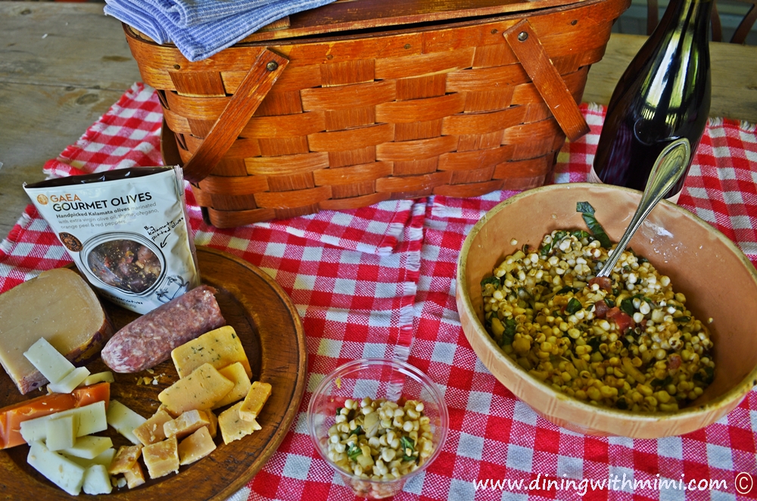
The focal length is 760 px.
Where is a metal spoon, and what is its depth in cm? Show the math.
Location: (652, 192)
Edges: (602, 275), (686, 139)
Size in pixels = sqrt((686 - 602)**2 + (275 - 139)**2) = 160 px
Real size ~ 12.6 cm
Distance = focal length * real size / size in pixels = 760 * 12.6 / 160 = 59.9 cm
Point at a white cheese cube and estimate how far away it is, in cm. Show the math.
Location: (83, 414)
Edges: (21, 431), (104, 415)
Size in pixels = sqrt((104 - 21)**2 + (431 - 415)**2) = 85 px
Real size ~ 6.2 cm
Distance = focal length * real size / size in pixels = 760 * 6.2 / 85 = 55.4 cm
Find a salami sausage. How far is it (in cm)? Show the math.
Location: (163, 331)
Edges: (105, 364), (216, 302)
Size in pixels = sqrt((216 - 105)**2 + (364 - 302)**2) = 127 px
Real size ~ 9.9 cm
Distance = focal length * real size / size in pixels = 760 * 9.9 / 127 = 59.2 cm
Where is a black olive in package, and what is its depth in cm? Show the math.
Location: (125, 231)
Edges: (48, 180), (197, 284)
Size in pixels = sqrt((197 - 48)**2 + (284 - 180)**2) = 182 px
Real size ~ 14.3 cm
Distance = focal length * real size / size in pixels = 760 * 14.3 / 182 = 59.7 cm
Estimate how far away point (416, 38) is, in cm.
58.3
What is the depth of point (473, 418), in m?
0.579
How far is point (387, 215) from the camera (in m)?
0.739
